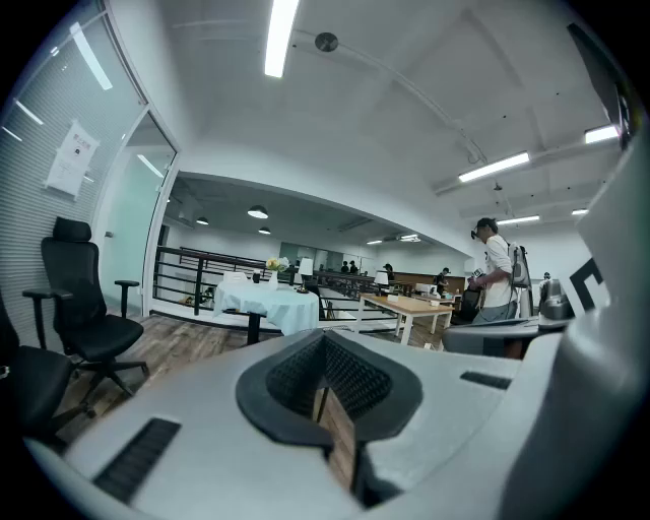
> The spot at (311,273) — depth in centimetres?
163 cm.
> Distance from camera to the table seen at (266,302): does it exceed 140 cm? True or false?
False.
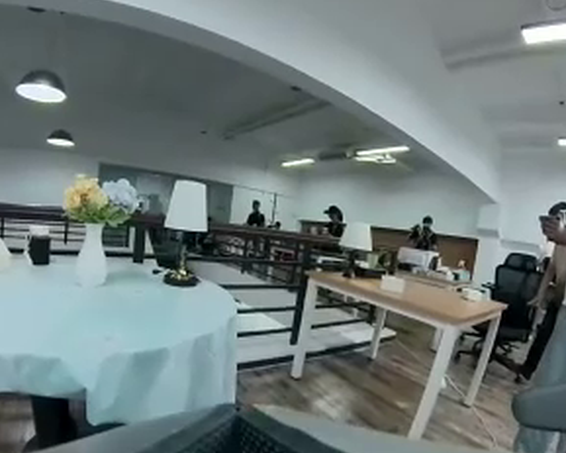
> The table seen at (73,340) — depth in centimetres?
43 cm.
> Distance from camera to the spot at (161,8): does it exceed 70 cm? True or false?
True.
